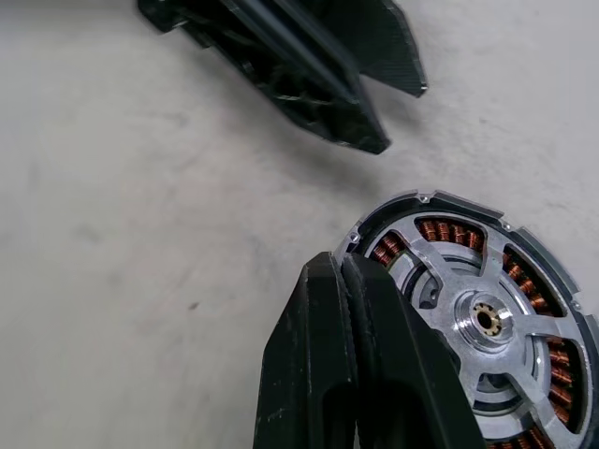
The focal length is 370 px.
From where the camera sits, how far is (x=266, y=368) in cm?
6.3

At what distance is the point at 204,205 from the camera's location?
13.0cm

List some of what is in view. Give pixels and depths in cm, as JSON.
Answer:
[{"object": "spoked rotor", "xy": [477, 323], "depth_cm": 10.1}]

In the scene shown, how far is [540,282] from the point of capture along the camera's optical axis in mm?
122

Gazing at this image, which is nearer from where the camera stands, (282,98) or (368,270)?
(368,270)

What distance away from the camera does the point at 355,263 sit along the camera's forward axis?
0.277 ft

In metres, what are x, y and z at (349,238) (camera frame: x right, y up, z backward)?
(0.017, -0.004, -0.113)

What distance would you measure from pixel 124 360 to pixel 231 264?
0.04 meters

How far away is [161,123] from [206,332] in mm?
81

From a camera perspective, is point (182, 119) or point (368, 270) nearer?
point (368, 270)

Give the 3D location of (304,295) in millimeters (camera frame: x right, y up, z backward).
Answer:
(2, -13, -72)

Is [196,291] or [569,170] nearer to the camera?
[196,291]

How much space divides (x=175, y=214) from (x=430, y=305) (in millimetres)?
87

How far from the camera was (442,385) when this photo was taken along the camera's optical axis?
5.8 cm

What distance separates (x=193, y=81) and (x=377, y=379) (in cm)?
13.4

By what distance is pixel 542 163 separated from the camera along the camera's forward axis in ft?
0.59

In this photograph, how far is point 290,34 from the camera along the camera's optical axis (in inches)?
4.13

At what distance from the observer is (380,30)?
0.460ft
